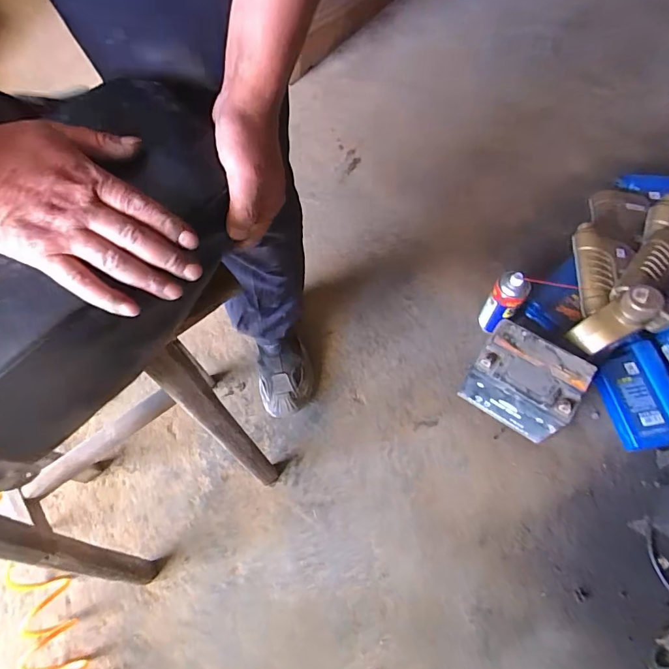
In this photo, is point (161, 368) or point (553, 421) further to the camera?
point (553, 421)

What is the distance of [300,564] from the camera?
0.799m

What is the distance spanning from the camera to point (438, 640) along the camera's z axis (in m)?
0.739

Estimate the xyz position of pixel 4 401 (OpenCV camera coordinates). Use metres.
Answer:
(-0.253, 0.051, 0.333)

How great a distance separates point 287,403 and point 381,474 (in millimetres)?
233

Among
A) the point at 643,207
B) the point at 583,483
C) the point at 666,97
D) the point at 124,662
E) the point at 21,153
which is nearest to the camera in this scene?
the point at 21,153

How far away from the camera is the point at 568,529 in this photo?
2.632 ft

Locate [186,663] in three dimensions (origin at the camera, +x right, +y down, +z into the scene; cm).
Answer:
(-25.0, 55.6, 73.5)

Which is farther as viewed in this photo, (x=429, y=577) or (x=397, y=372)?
(x=397, y=372)

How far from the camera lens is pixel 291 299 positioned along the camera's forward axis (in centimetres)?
86.0

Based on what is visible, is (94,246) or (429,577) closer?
(94,246)

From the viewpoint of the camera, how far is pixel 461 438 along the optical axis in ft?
2.889

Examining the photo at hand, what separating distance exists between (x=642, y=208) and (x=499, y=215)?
356 mm

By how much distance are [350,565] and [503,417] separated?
0.409 meters

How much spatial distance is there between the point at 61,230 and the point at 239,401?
2.150ft

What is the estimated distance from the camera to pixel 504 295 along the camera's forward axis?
0.862m

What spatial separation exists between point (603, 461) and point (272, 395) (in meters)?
0.675

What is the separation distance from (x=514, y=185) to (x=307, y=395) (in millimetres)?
977

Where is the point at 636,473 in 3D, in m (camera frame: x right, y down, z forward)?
(0.589, 0.272, 0.848)

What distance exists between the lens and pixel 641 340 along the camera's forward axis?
893 mm

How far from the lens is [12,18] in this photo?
4.914 ft

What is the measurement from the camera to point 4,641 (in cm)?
75.5

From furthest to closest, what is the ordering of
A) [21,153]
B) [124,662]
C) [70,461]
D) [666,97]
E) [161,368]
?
1. [666,97]
2. [124,662]
3. [70,461]
4. [161,368]
5. [21,153]
